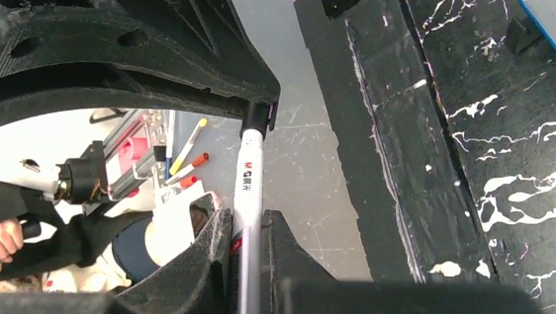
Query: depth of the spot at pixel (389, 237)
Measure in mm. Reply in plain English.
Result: The distance from the camera to the spot at pixel (389, 237) is 420 millimetres.
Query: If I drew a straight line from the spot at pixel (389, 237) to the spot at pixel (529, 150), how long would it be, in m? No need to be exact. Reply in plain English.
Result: The 3D distance between the spot at pixel (389, 237) and the spot at pixel (529, 150) comes to 0.15 metres.
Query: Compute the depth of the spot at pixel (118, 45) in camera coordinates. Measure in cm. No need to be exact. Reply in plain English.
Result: From the lens, the spot at pixel (118, 45) is about 13 centimetres away.
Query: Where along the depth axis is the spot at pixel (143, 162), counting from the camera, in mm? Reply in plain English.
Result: Seen from the camera, the spot at pixel (143, 162) lies at a depth of 831 millimetres.
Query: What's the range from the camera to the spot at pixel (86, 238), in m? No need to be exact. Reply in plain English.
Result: Looking through the camera, the spot at pixel (86, 238) is about 0.99 metres away.
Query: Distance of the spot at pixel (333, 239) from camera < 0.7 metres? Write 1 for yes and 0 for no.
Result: 1
